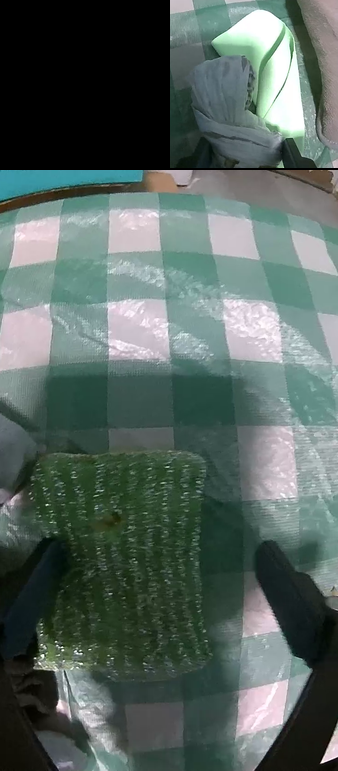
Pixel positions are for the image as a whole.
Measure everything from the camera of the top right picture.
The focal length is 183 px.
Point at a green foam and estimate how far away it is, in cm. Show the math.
Position in the image: (276, 72)
Edge pixels: (240, 20), (304, 121)
Apparent size = √((304 − 240)² + (121 − 20)²) = 120 px
Real size ≈ 10.4 cm
Depth = focal length × real size / apparent size = 183 × 10.4 / 120 = 15.9 cm
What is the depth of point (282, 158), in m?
0.11
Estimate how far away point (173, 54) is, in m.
0.14
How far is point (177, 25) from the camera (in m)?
0.14
